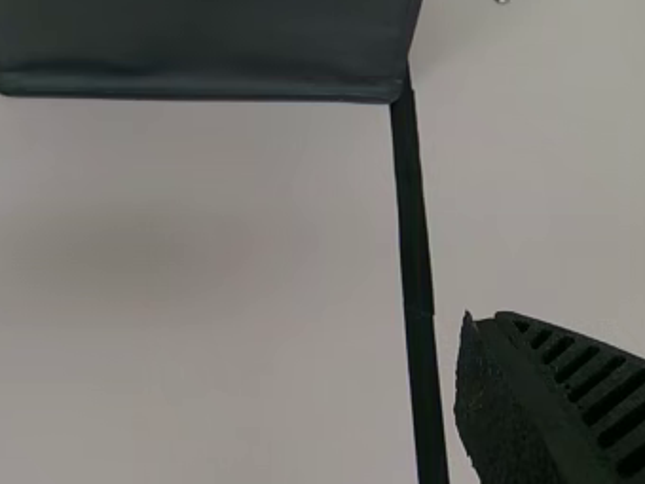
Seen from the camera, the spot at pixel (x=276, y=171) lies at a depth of 51.3 centimetres.
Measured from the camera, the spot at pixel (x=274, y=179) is 51.1 centimetres away.
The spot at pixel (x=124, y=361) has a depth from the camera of 43.9 centimetres.
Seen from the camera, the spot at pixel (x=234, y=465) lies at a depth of 41.6 centimetres.
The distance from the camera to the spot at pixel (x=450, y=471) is 42.6 centimetres.
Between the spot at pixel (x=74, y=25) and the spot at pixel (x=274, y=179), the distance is 16.4 centimetres.
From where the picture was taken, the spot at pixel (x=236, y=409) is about 43.2 centimetres away.
